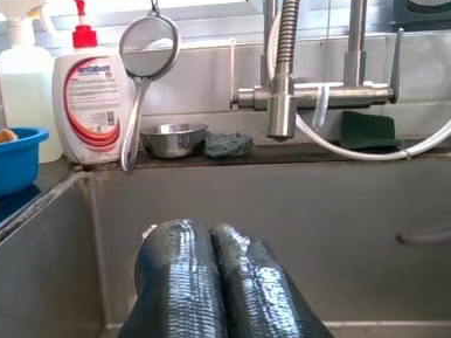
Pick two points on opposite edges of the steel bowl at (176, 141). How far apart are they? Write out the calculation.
Physical size ≈ 7.5 cm
Edge pixels: (141, 141), (202, 141)
Size in pixels = 202 − 141 = 61 px
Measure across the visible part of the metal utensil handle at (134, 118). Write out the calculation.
Physical size ≈ 11.7 cm
Edge pixels: (124, 170), (142, 79)
Size in pixels = √((142 − 124)² + (170 − 79)²) = 93 px
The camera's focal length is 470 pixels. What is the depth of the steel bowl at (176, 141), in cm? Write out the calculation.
Depth = focal length × physical size ÷ size in pixels = 470 × 7.5 ÷ 61 = 57.8 cm
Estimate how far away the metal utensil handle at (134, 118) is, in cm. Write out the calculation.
Depth = focal length × physical size ÷ size in pixels = 470 × 11.7 ÷ 93 = 59.1 cm
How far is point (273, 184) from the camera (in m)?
0.562
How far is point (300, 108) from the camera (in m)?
0.536
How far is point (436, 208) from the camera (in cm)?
54.7
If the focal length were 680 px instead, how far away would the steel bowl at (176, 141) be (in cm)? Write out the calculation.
Depth = focal length × physical size ÷ size in pixels = 680 × 7.5 ÷ 61 = 83.6 cm
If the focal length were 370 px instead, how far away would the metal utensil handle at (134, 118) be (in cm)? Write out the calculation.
Depth = focal length × physical size ÷ size in pixels = 370 × 11.7 ÷ 93 = 46.5 cm
